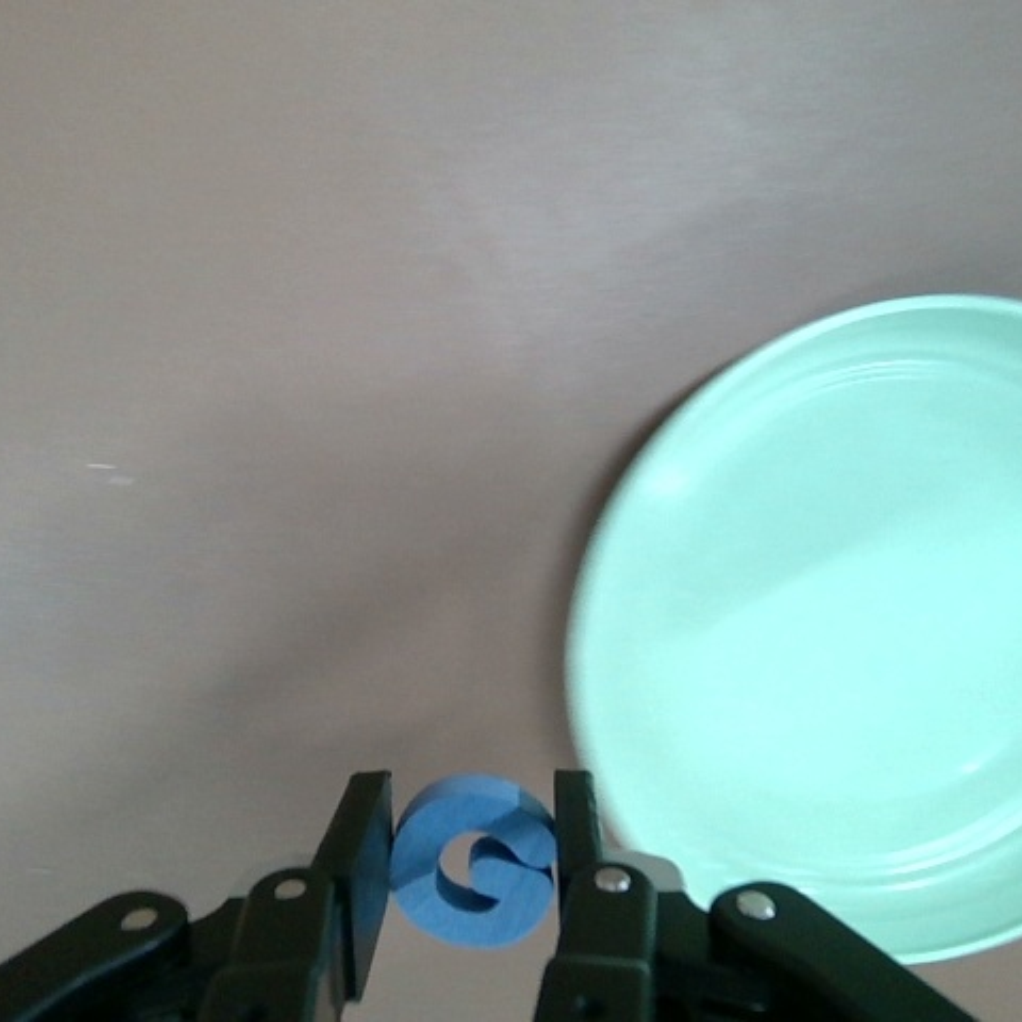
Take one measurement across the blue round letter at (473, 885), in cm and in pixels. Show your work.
Real size ≈ 3.2 cm
Edge pixels: (473, 776), (473, 948)
Size in pixels = 948 − 776 = 172 px
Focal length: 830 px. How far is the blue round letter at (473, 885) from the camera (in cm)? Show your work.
Distance from the camera = focal length × real size ÷ size in pixels = 830 × 3.2 ÷ 172 = 15.4 cm
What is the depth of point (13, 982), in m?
0.096
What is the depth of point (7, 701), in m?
0.249
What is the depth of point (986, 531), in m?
0.250
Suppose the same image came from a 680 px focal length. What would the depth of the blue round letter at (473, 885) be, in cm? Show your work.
Distance from the camera = focal length × real size ÷ size in pixels = 680 × 3.2 ÷ 172 = 12.7 cm
